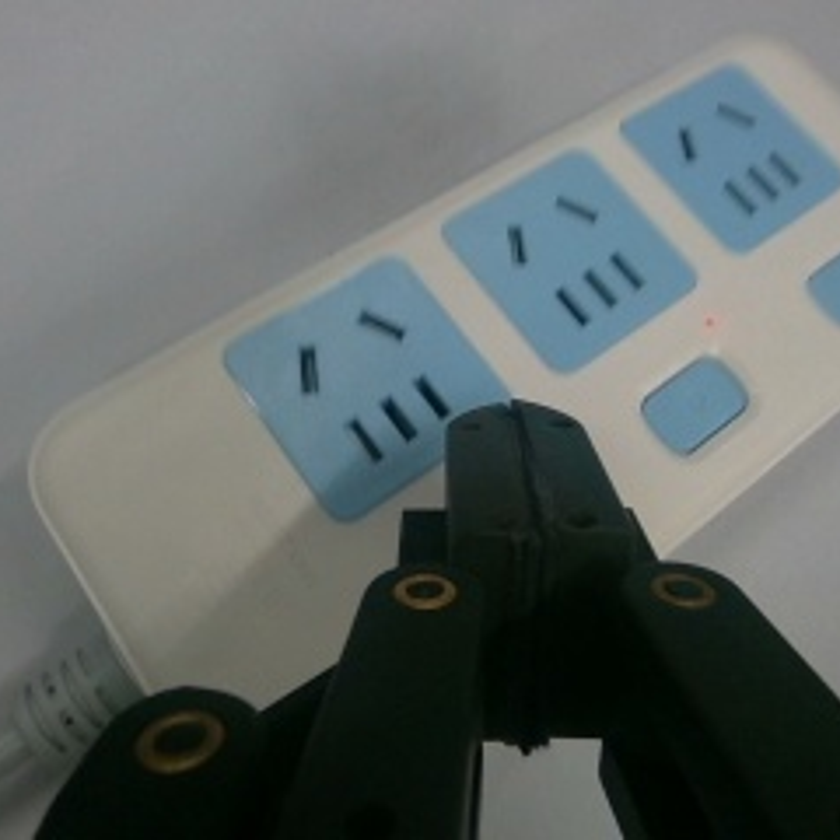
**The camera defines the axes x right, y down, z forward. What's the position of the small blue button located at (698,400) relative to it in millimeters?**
(43, -3, 125)

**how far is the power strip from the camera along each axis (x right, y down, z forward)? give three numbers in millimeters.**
(42, -26, 133)

